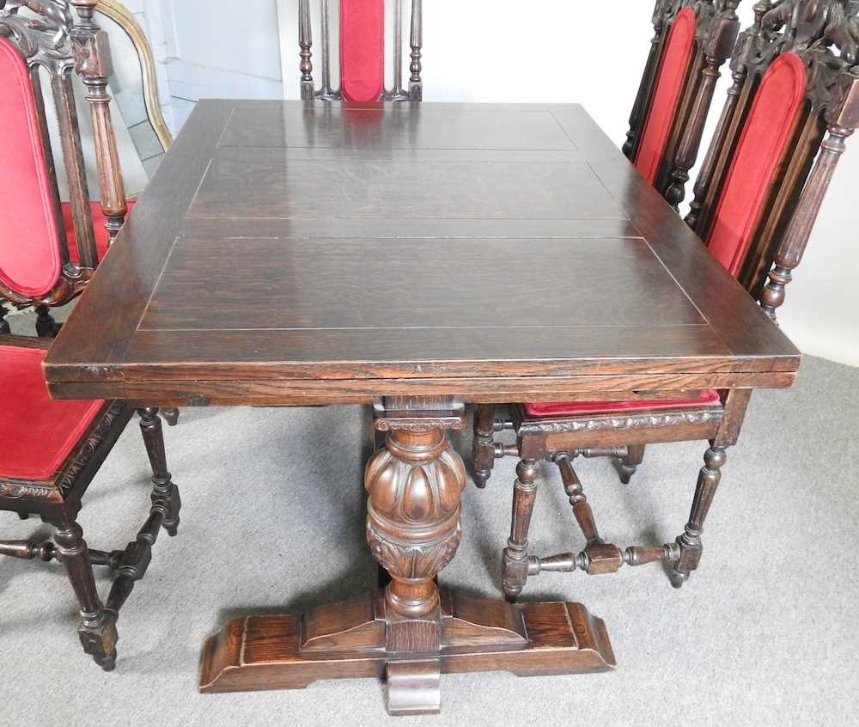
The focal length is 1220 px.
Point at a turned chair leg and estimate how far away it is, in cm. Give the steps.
Location: (87, 596)
Opposite edges: (64, 522), (109, 670)
Size in pixels = √((109 − 64)² + (670 − 522)²) = 155 px
Physical size ≈ 23.1 cm
Distance from the camera = focal length × physical size ÷ size in pixels = 1220 × 23.1 ÷ 155 = 181.8 cm
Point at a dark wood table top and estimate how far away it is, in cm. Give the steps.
Location: (405, 265)
Opposite edges: (101, 265), (776, 327)
Size in pixels = √((776 − 101)² + (327 − 265)²) = 678 px
Physical size ≈ 93.1 cm
Distance from the camera = focal length × physical size ÷ size in pixels = 1220 × 93.1 ÷ 678 = 167.5 cm
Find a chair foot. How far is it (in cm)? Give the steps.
Location: (100, 638)
Opposite edges: (101, 609), (105, 670)
Size in pixels = √((105 − 101)² + (670 − 609)²) = 61 px
Physical size ≈ 9.3 cm
Distance from the camera = focal length × physical size ÷ size in pixels = 1220 × 9.3 ÷ 61 = 186.0 cm
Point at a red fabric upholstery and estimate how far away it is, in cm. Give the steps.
Location: (757, 160)
Opposite edges: (722, 265), (793, 53)
Size in pixels = √((793 − 722)² + (265 − 53)²) = 224 px
Physical size ≈ 34.2 cm
Distance from the camera = focal length × physical size ÷ size in pixels = 1220 × 34.2 ÷ 224 = 186.3 cm
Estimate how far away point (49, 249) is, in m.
1.861
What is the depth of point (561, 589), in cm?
206.1
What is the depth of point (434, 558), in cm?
177.7
